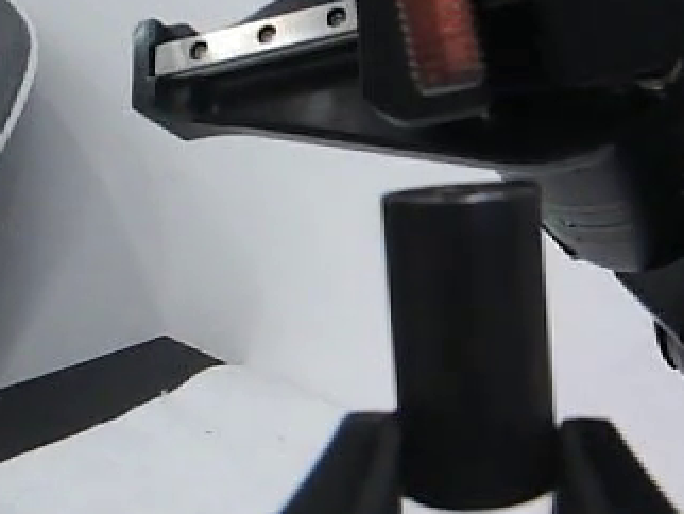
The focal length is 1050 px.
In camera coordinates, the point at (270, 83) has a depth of 8 inches.
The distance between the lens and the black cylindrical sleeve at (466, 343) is 4 inches.
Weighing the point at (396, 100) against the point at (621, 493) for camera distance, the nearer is the point at (621, 493).
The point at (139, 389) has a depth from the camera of 32 inches.
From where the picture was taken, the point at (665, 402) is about 28 inches away.
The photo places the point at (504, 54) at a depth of 7 inches.
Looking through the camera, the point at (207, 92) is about 8 inches away.
